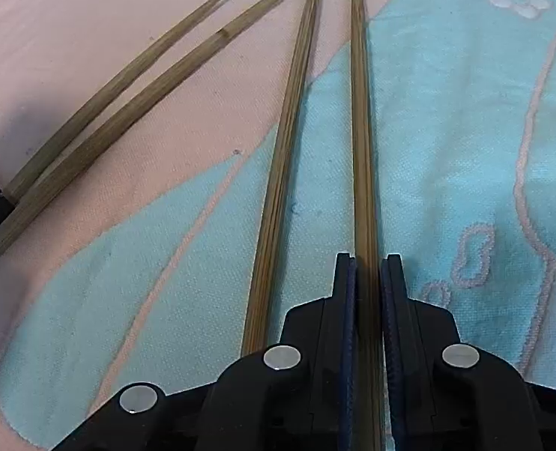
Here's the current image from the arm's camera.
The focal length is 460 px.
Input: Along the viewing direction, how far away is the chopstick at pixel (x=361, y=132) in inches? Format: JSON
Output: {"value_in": 6.1}
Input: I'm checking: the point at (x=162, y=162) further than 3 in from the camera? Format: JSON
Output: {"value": true}
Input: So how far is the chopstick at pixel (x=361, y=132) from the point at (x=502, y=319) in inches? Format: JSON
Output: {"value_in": 3.1}
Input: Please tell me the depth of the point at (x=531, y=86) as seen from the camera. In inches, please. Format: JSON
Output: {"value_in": 6.2}
